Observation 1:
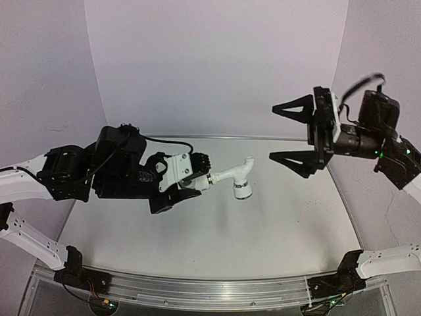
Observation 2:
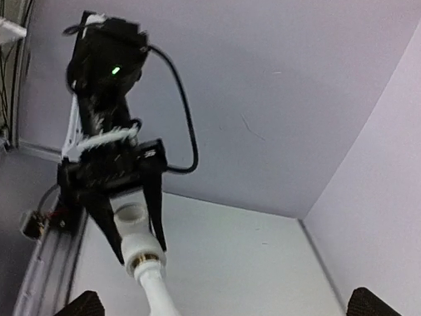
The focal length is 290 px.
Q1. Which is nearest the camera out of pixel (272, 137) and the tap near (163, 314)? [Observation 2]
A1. the tap near (163, 314)

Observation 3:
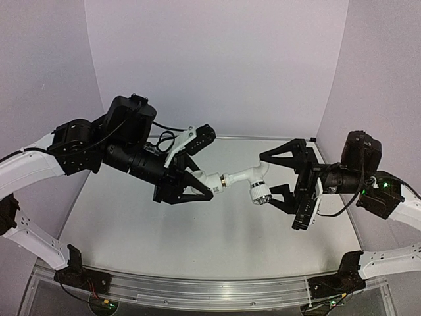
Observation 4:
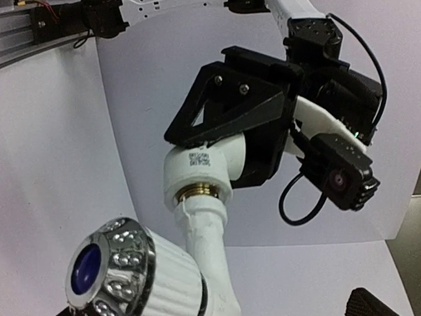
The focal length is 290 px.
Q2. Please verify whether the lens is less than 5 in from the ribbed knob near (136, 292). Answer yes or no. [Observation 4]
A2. yes

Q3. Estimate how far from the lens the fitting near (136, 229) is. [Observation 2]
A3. about 10 in

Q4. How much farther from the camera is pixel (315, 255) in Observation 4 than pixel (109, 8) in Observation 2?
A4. 13 in

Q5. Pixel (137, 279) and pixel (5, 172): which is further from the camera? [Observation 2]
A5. pixel (5, 172)

